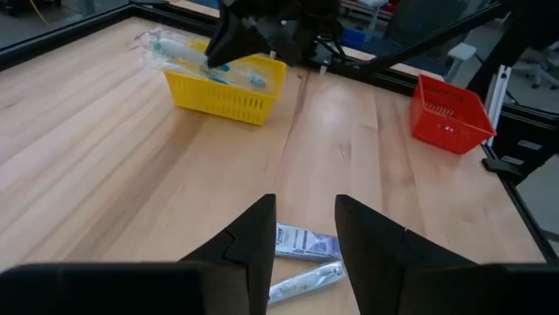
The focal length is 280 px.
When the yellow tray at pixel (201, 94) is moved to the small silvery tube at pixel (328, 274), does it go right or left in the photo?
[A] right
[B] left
A
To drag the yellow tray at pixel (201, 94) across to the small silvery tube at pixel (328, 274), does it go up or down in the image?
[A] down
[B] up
A
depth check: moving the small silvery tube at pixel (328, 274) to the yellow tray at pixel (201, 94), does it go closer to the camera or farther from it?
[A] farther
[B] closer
A
